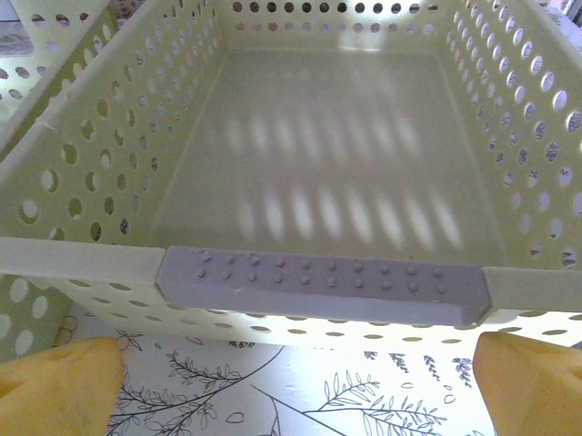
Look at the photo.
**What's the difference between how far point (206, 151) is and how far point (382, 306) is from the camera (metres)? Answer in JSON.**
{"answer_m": 0.151}

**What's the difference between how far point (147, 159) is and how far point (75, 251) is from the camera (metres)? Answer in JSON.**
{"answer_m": 0.102}

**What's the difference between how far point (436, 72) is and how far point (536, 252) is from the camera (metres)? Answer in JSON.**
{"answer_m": 0.134}

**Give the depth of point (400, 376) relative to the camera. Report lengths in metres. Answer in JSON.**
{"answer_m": 0.147}

